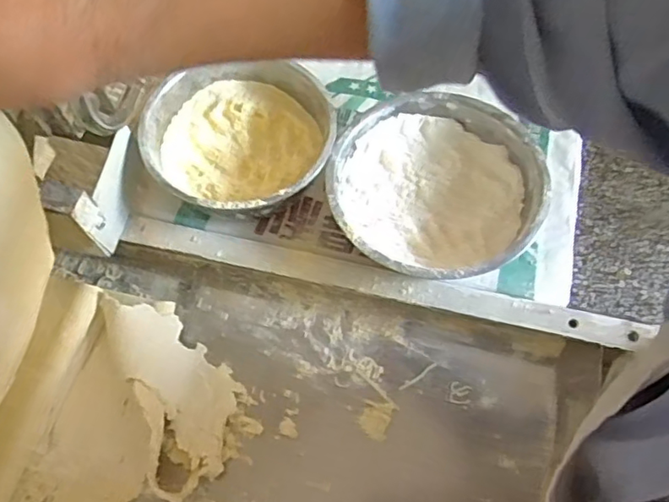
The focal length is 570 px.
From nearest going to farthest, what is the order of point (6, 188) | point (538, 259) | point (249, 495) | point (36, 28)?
point (36, 28) → point (6, 188) → point (249, 495) → point (538, 259)

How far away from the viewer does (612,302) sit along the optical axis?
1.27m

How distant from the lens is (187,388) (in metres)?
0.66

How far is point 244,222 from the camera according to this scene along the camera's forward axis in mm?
692

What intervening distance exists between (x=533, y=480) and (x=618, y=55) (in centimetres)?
48.2

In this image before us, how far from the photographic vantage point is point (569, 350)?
2.145ft

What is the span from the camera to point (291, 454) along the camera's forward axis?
24.49 inches

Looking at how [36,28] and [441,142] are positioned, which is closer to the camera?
[36,28]

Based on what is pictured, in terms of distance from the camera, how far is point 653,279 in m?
1.29

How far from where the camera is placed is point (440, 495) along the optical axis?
59.9 cm

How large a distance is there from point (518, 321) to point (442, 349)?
94mm

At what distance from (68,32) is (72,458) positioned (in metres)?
0.52

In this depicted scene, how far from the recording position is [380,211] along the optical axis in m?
0.68

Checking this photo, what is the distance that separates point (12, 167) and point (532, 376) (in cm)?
55.1

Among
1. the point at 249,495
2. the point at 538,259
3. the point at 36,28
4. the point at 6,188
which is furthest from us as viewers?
the point at 538,259

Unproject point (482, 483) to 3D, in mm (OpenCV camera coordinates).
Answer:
(155, 244, 602)

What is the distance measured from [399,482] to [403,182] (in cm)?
34.7

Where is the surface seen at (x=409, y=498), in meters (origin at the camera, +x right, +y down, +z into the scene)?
(0.078, 0.258, 0.599)

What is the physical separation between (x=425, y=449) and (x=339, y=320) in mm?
173

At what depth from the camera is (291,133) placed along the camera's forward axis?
742 millimetres

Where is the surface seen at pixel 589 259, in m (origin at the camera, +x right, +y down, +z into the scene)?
(0.585, 0.018, 1.319)

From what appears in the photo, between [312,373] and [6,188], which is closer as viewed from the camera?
[6,188]
